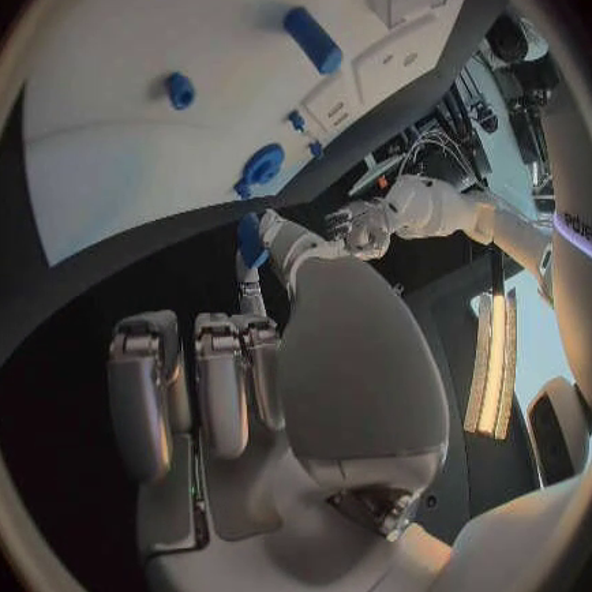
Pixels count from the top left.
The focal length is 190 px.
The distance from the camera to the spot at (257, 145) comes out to 18.5 cm.
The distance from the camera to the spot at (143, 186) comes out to 11.6 cm.
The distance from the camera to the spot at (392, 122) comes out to 36.2 cm.
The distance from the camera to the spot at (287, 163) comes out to 27.9 cm.
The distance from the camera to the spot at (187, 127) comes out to 10.2 cm.
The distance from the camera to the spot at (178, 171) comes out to 13.5 cm.
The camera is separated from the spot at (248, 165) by 20.5 cm.
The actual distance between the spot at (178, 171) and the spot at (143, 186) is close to 3.4 cm.
